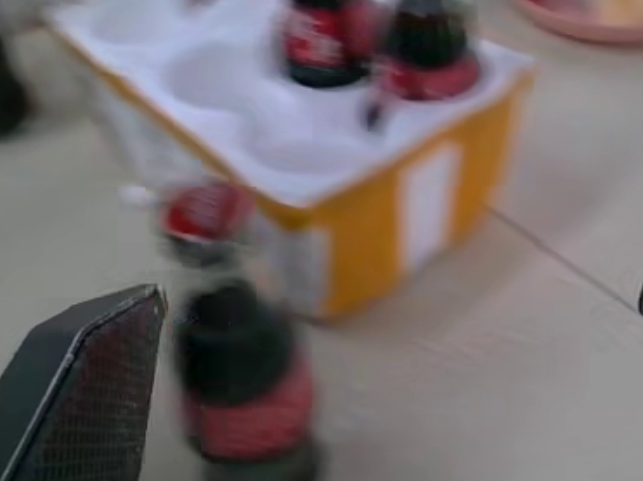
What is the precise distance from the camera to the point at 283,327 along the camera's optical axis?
0.755ft

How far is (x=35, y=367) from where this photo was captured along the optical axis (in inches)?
2.70

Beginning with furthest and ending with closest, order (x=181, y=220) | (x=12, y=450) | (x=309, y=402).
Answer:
1. (x=309, y=402)
2. (x=181, y=220)
3. (x=12, y=450)

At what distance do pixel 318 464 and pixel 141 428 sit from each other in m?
0.230

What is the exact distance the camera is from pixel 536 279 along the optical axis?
15.33 inches

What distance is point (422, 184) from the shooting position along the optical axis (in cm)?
34.2

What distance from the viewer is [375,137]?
12.91 inches

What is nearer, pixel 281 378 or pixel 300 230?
pixel 281 378

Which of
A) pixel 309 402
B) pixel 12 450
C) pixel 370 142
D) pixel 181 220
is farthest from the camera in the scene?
pixel 370 142

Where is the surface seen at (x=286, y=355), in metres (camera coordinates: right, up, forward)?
(-0.012, -0.039, 0.231)

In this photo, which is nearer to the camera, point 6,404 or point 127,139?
point 6,404

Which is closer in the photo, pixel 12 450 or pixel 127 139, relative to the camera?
pixel 12 450

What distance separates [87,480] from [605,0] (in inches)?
23.00

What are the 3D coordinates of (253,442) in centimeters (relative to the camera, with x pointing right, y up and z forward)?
(-2.4, -7.1, 23.7)

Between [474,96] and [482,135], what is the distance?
0.079ft

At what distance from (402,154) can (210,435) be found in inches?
6.13

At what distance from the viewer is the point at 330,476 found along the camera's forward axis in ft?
1.009

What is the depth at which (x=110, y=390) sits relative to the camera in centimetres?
7.8

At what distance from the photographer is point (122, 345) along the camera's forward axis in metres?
0.082

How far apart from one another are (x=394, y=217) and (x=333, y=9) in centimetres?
11.1

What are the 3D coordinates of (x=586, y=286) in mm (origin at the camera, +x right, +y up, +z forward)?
(148, -26, 384)

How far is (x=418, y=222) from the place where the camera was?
358 millimetres

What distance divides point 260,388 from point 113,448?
14.9 centimetres
